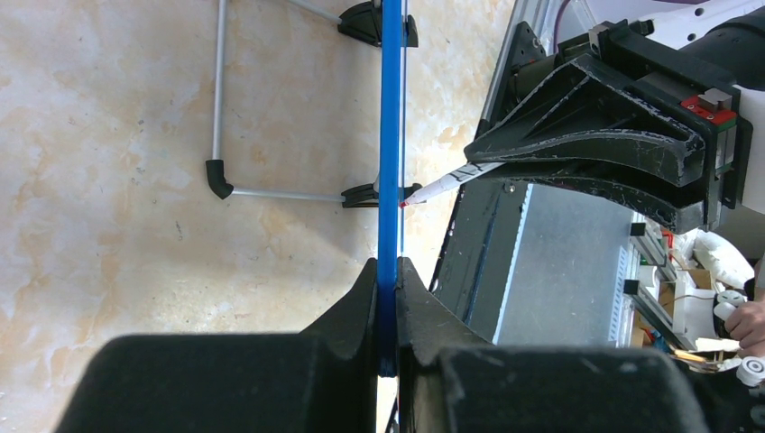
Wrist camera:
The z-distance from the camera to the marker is 24 centimetres.
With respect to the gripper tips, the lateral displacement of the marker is 5 centimetres right.
